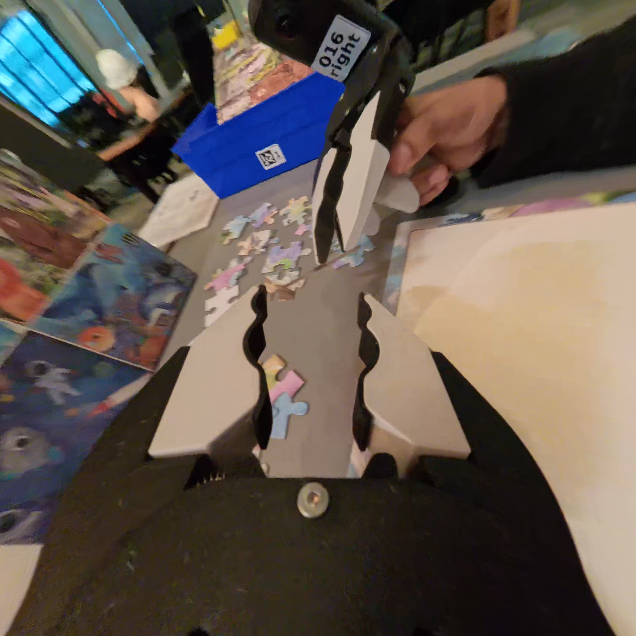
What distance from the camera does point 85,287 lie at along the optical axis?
0.912 ft

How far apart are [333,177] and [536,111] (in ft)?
0.509

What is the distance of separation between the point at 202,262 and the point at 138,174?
7.648 feet

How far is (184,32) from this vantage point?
1525 mm

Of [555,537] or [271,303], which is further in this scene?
[271,303]

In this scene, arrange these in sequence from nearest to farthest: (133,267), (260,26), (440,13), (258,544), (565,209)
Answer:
(258,544), (260,26), (565,209), (133,267), (440,13)

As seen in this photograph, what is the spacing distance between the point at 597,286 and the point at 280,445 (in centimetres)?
23.3

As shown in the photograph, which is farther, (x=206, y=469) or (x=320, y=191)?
(x=320, y=191)

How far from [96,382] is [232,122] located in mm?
384

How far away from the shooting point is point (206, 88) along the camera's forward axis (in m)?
1.750

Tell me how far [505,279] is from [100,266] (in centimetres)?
39.0

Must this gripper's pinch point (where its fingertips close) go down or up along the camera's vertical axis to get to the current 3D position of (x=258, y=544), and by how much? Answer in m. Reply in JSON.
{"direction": "down", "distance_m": 0.052}

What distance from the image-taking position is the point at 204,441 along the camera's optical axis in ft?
0.209

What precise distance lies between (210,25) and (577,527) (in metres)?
5.890

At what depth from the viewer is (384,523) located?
4.7 centimetres

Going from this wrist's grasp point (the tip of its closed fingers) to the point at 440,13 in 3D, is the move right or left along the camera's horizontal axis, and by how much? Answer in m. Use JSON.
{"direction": "right", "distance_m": 0.600}

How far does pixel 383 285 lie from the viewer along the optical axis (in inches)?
9.34

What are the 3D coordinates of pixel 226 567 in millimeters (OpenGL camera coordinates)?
(-14, -39, -42)

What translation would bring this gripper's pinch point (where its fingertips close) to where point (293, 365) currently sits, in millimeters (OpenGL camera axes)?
(-21, -55, -76)

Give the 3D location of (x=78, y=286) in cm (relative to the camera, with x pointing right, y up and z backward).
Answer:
(-24.5, 3.2, -27.3)

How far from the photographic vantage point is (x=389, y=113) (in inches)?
6.03

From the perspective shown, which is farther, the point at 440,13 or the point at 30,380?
the point at 440,13

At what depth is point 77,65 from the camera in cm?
336.0

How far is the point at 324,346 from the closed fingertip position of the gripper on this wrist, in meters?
0.084

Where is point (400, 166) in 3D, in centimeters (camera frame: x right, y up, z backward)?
(5.4, 10.0, -17.5)

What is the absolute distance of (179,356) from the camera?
89mm

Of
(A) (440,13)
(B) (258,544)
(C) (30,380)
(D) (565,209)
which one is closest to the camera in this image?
(B) (258,544)
